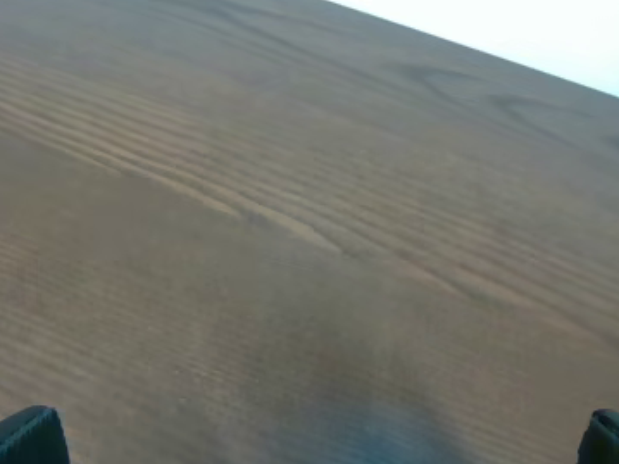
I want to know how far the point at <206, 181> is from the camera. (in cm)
33.9

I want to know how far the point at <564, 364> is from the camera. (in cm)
29.3

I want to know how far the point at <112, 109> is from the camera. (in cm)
37.3

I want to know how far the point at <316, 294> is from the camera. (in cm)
29.3

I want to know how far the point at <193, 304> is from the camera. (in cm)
27.3

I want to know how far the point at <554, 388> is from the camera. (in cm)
28.0

